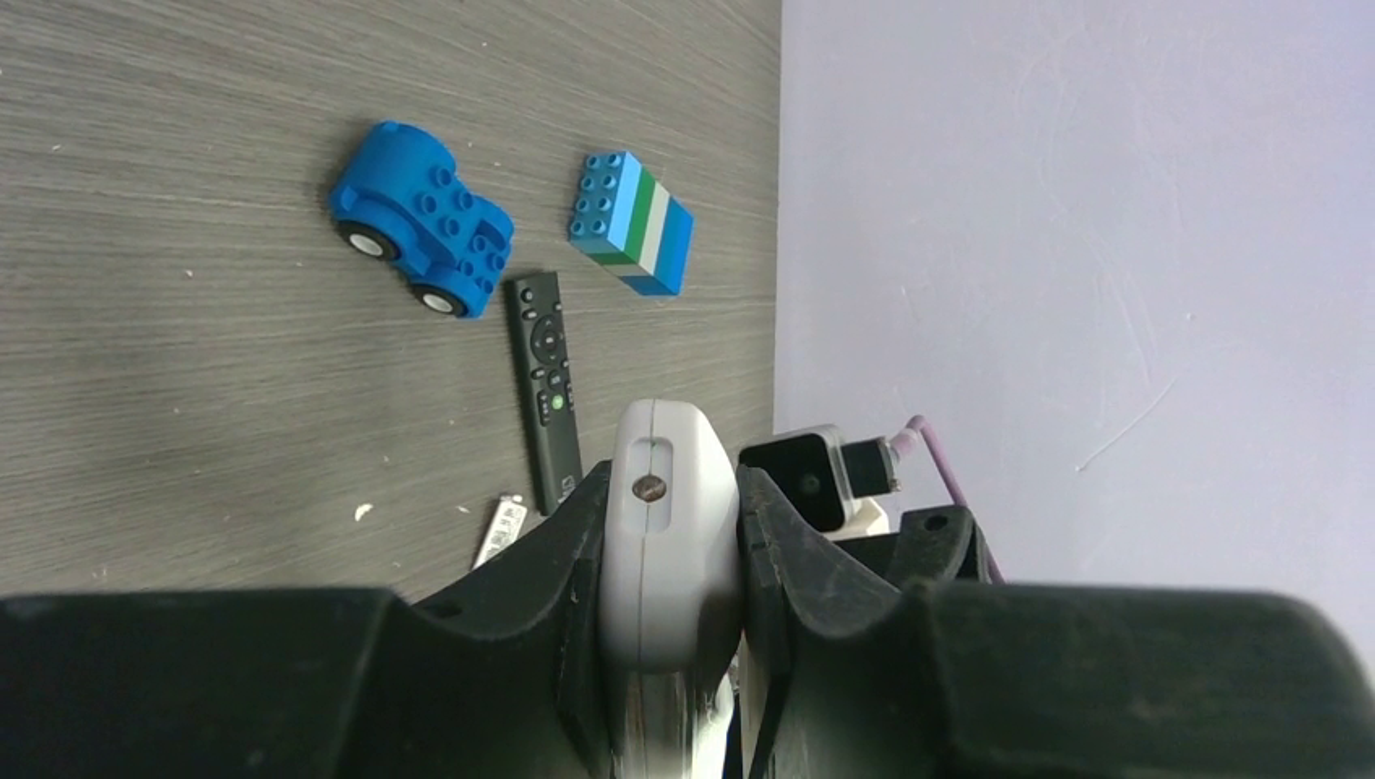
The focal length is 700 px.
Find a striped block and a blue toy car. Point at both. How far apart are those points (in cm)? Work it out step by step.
Striped block: pixel (633, 223), depth ≈ 47.1 cm
Blue toy car: pixel (412, 219), depth ≈ 31.4 cm
Offset in the image plane ≈ 9.4 cm
Depth offset = 47.1 - 31.4 = 15.7 cm
Straight-line distance = √(offset in the image plane² + depth offset²) = √(9.4² + 15.7²) = 18.3 cm
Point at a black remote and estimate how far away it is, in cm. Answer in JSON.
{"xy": [532, 291], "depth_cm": 41.8}
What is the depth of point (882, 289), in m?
0.740
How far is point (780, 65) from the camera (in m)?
0.740
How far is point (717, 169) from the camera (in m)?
0.636
